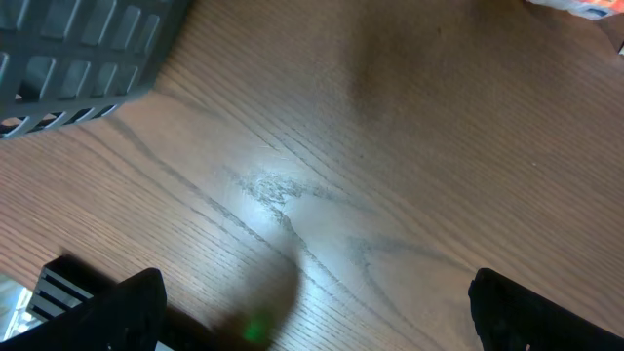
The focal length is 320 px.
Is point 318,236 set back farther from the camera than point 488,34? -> Yes
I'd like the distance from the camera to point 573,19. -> Approximately 21.5cm
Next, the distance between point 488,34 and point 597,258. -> Approximately 19.7cm
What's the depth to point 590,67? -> Approximately 22.1cm
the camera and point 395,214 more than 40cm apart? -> No
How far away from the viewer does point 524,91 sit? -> Approximately 22.9cm
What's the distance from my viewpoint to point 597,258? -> Approximately 25.0cm
